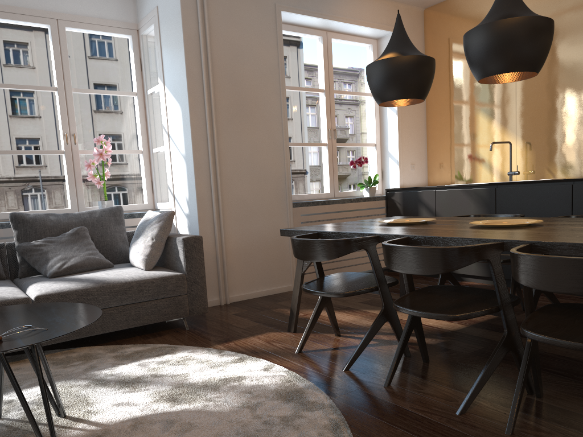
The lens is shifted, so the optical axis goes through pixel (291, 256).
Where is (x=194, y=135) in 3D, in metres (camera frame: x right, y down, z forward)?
(-0.78, -0.97, 4.03)

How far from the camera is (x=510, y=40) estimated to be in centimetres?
230

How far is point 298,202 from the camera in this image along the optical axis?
468 centimetres

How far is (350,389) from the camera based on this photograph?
2311 mm

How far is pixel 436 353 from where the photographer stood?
2.73 metres

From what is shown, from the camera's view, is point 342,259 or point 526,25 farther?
point 342,259

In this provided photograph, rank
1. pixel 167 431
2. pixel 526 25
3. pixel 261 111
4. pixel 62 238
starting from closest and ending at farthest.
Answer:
pixel 167 431, pixel 526 25, pixel 62 238, pixel 261 111

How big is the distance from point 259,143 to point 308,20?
133 cm

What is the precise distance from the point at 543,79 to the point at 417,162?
1.47 meters

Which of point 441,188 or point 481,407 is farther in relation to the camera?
point 441,188

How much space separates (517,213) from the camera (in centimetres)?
412

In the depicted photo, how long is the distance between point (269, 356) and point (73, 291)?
127cm

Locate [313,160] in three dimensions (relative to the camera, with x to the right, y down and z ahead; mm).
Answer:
(2530, -11106, 58113)

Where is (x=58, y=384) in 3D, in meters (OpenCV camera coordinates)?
(-1.19, 0.65, 2.57)

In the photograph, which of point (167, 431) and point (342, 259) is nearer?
point (167, 431)

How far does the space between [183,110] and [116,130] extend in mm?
51068

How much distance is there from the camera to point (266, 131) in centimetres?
442

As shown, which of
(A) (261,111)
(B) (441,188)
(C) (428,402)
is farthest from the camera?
(B) (441,188)

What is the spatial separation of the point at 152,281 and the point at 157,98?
26.5 m

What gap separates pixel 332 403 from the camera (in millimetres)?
2157

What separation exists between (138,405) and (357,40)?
4.41 m

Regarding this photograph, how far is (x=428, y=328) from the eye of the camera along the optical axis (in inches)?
127

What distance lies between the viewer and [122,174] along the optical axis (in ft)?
169
